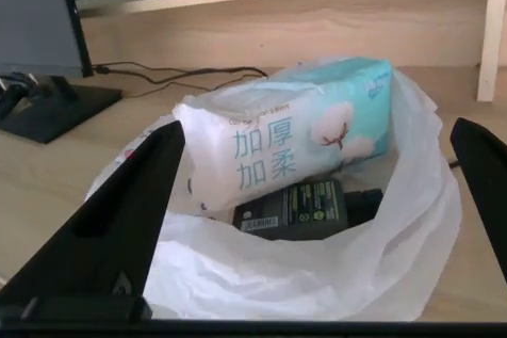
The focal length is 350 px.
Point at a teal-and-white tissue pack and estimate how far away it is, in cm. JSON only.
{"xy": [278, 129], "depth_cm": 28.1}
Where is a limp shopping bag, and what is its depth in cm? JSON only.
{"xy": [358, 275], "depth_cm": 17.3}
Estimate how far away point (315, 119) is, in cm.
30.0
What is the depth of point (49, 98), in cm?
77.0
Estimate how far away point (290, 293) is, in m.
0.157
